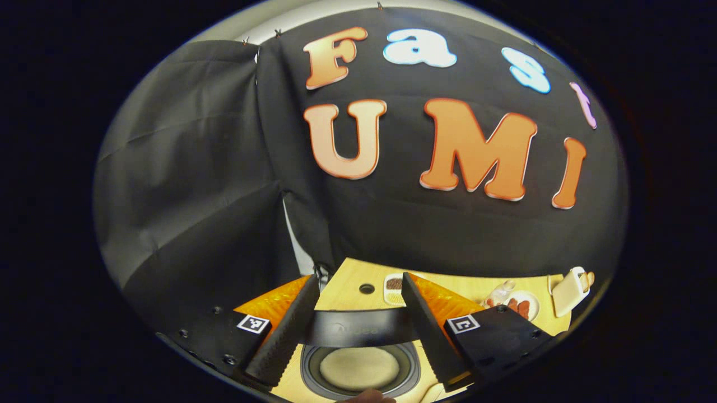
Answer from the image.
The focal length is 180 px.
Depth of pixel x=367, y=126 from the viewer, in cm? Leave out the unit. 54.4
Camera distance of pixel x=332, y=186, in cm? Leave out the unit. 72.4
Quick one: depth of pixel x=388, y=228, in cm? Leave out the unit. 68.3
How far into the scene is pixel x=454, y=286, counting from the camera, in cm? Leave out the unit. 54.5
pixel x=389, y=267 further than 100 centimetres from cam Nope.
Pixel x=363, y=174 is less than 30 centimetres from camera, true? Nope.
